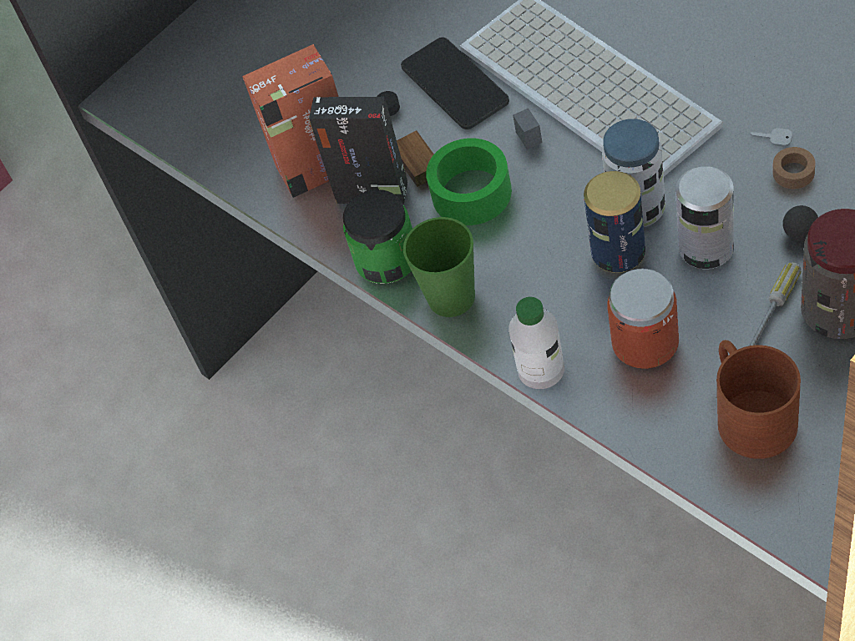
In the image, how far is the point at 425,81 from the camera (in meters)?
2.204

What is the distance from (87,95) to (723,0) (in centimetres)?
88.7

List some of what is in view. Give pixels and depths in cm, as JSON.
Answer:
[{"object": "box", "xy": [290, 114], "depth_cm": 202.2}]

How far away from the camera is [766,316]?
75.07 inches

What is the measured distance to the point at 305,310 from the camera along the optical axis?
115.23 inches

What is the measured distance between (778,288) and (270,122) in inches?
25.38

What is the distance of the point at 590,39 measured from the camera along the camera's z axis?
2.187m

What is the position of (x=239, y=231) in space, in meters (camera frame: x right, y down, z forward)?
(-0.313, -0.148, 2.729)

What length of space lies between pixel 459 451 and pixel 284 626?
0.405 metres

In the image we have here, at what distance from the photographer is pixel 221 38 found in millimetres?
2322

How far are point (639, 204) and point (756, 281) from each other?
0.582 feet

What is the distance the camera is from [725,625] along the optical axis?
2475 millimetres

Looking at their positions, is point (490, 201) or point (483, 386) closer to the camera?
point (490, 201)

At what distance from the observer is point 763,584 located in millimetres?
2502

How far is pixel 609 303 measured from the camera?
185.2 centimetres

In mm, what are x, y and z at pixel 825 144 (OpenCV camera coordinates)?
(497, -219, 2049)

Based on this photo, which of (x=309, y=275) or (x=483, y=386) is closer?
(x=483, y=386)

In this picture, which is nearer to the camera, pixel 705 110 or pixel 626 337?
pixel 626 337
